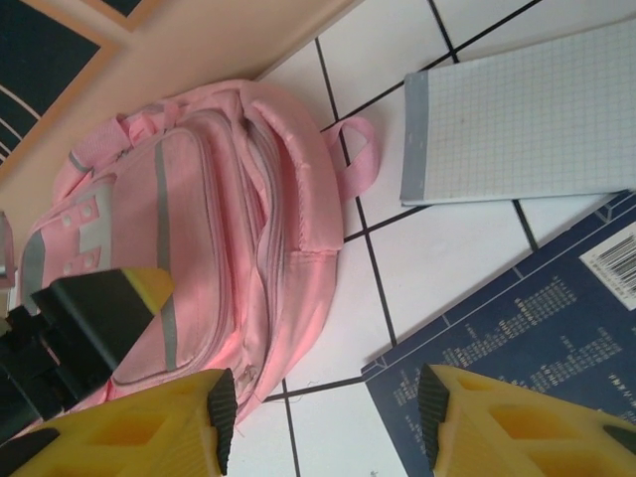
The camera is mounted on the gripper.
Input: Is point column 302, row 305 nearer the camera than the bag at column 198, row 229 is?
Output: Yes.
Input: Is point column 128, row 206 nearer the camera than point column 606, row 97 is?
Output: No.
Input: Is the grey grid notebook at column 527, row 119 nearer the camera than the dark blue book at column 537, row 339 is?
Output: No.
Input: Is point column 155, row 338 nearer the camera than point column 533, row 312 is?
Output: No.
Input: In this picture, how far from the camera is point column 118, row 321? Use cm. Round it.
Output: 23
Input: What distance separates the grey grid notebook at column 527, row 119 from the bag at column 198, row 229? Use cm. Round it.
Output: 24
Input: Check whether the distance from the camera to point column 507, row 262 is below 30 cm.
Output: Yes.
